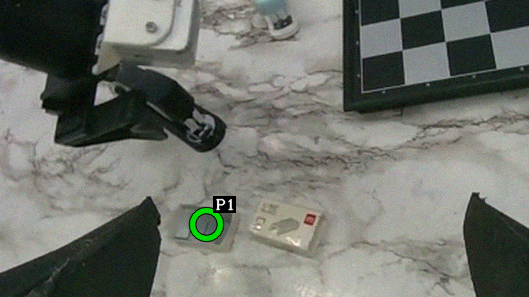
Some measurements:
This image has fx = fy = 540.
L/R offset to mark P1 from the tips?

9.4 cm to the left

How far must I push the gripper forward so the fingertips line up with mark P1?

approx. 14.9 cm

